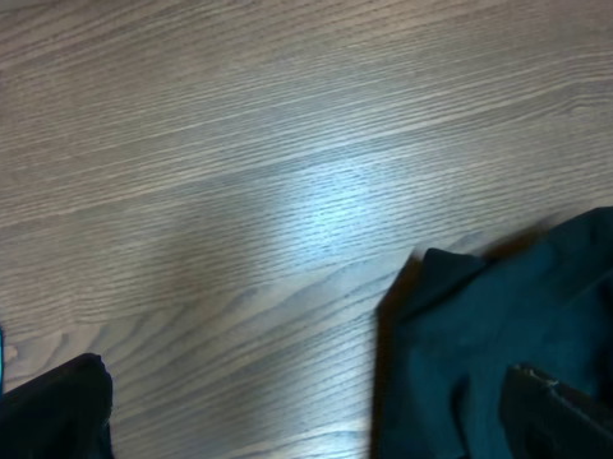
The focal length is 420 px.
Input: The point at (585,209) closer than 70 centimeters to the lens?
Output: yes
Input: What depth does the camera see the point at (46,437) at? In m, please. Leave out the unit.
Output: 0.074
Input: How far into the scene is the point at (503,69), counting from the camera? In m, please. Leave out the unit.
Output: 0.345
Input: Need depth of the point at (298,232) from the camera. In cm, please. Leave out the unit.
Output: 32.9
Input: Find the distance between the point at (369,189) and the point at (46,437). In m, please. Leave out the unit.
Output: 0.287
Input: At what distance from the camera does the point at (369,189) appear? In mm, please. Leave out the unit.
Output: 334
